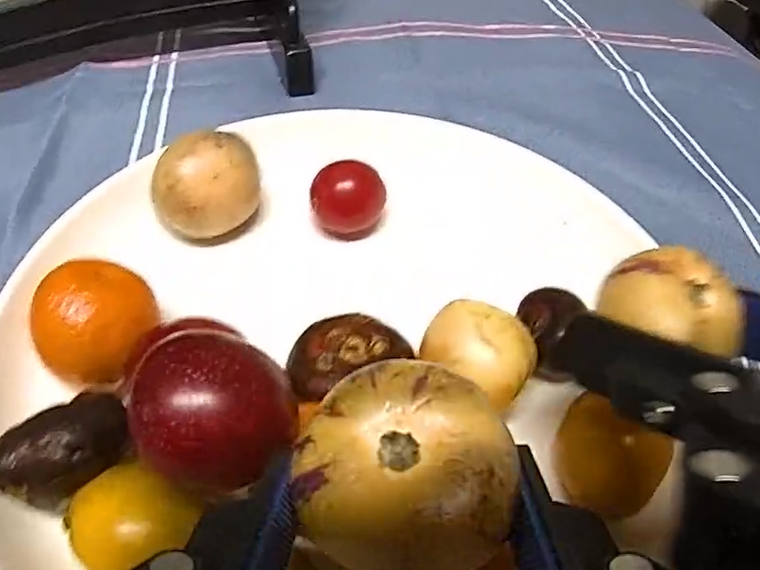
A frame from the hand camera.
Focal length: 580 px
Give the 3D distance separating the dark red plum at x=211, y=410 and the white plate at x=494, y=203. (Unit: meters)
roughly 0.166 meters
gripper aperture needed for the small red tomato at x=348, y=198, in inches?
roughly 1.2 inches
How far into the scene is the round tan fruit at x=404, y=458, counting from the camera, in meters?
roughly 0.099 meters
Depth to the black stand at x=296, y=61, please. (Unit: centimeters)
roughly 32.2 centimeters
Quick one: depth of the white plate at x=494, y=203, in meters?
roughly 0.245 meters
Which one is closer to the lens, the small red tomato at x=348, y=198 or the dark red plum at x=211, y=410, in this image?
the dark red plum
